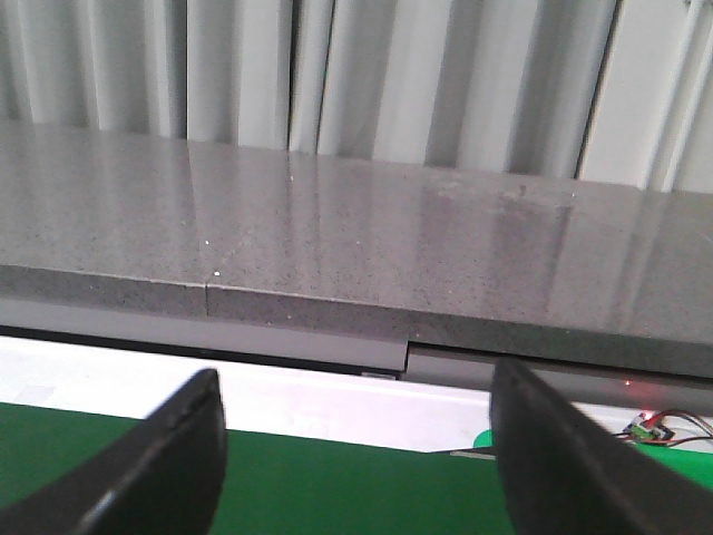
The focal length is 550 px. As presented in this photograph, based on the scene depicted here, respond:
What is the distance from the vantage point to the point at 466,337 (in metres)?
0.578

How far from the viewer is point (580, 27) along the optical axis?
101.4 centimetres

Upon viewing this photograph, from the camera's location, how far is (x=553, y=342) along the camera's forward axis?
1.875 feet

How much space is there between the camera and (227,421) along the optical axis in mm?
534

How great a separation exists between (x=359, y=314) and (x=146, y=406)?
0.229 metres

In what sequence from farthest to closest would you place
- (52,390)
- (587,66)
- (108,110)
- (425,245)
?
(108,110)
(587,66)
(425,245)
(52,390)

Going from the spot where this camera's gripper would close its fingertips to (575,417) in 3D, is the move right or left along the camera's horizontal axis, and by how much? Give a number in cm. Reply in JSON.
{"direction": "right", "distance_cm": 3.3}

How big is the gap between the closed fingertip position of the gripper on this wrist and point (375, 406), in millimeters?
473

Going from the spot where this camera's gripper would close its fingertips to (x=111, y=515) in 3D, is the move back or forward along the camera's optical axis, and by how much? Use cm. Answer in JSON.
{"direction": "back", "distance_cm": 5.1}

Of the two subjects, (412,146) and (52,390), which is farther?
(412,146)

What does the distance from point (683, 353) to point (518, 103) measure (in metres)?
0.626

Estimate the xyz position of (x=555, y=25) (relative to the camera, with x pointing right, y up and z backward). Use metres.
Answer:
(0.372, 0.422, -1.018)

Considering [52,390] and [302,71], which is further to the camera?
[302,71]

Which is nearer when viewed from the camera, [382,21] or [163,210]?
[163,210]

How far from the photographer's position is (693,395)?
1.933ft

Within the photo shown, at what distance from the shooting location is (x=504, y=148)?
1090 mm

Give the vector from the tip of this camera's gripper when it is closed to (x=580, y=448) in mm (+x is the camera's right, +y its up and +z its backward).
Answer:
(30, 4, 37)

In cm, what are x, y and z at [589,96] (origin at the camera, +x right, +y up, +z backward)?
(45.5, 30.4, -106.2)

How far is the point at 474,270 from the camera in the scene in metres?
0.673

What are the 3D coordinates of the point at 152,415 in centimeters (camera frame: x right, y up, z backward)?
(-3.3, -2.6, -8.9)

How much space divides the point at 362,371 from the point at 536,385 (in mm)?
536

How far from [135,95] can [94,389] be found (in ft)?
2.540

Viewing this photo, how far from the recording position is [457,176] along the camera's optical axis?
106.4cm

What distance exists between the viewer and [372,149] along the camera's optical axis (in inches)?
45.10

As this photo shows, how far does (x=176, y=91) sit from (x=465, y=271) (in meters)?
0.752

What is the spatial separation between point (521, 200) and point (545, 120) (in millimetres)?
236

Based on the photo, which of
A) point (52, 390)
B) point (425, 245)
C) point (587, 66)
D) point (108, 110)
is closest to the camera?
point (52, 390)
